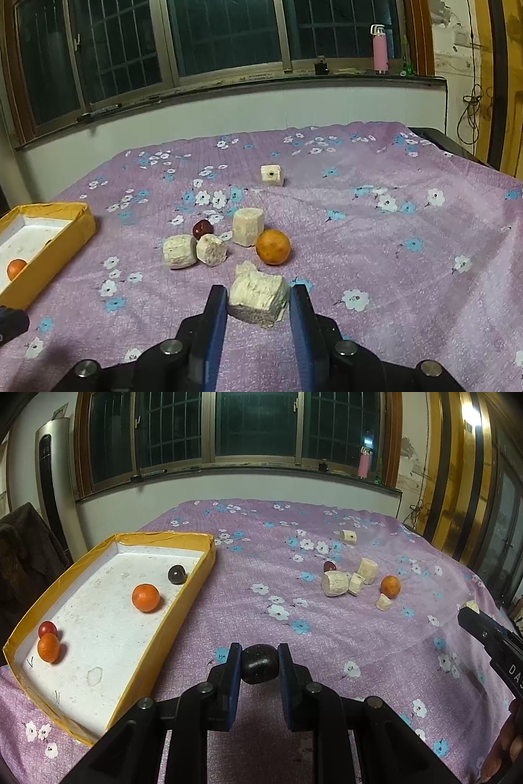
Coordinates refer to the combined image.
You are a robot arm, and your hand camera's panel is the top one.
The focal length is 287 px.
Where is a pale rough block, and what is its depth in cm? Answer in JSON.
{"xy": [257, 302], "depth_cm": 11.0}
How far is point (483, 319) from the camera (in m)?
0.155
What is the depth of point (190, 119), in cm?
131.4
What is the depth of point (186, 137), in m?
1.359
